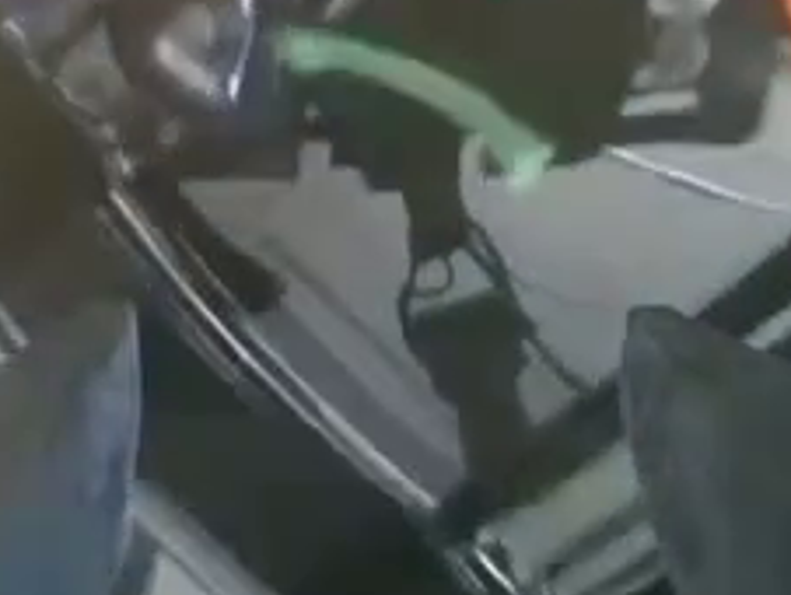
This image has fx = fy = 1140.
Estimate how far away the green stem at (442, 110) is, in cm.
15.3
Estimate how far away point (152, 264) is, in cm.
15.4
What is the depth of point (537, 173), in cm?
15.4
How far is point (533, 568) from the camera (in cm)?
16.2
